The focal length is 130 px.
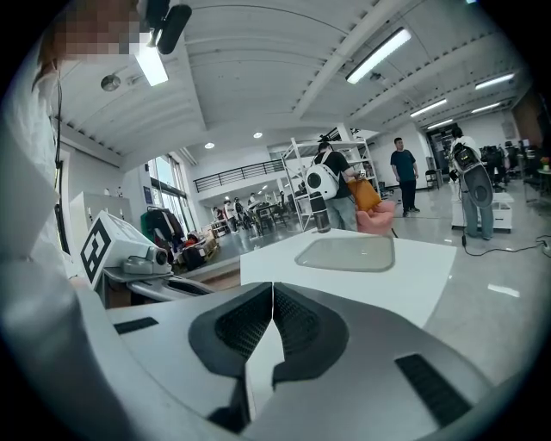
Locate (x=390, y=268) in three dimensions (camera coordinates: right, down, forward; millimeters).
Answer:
(321, 136, 276)

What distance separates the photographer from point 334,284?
320mm

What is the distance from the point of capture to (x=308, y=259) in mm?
499

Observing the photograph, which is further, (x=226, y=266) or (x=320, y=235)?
(x=226, y=266)

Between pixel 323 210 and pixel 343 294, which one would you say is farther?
pixel 323 210

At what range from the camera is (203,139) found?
209.1cm

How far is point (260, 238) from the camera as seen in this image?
3477 mm

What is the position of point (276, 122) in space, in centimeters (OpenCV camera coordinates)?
(5.5, -210.7, 246.2)

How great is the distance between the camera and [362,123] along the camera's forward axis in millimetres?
3192

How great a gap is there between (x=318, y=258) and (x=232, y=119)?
2.934 m

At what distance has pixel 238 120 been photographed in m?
2.216

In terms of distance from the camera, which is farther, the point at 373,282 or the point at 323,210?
the point at 323,210

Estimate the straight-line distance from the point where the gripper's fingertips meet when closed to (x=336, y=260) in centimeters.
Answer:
39.8

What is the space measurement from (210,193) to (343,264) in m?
5.890

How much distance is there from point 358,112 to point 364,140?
1.202 metres

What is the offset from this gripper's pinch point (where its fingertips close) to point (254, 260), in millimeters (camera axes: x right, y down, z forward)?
(-102, 174, 583)

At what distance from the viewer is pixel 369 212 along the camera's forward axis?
5.887ft

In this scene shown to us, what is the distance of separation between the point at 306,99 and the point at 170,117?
2.500m

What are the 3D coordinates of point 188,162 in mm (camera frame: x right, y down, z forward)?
(-4287, -2833, 5492)

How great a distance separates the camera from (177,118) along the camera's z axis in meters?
1.593

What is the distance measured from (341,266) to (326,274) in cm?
5.4

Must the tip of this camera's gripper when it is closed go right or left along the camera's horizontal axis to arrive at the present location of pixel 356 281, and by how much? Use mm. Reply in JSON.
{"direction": "right", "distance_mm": 229}

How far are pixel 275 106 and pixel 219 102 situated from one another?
1145 mm

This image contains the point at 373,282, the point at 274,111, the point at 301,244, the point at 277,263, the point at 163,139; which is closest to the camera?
the point at 373,282

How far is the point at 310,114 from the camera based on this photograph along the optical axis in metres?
2.645

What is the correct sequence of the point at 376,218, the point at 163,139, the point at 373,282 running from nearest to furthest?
1. the point at 373,282
2. the point at 376,218
3. the point at 163,139

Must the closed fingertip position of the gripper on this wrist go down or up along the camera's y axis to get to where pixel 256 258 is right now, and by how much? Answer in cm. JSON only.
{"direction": "down", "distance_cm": 17.0}
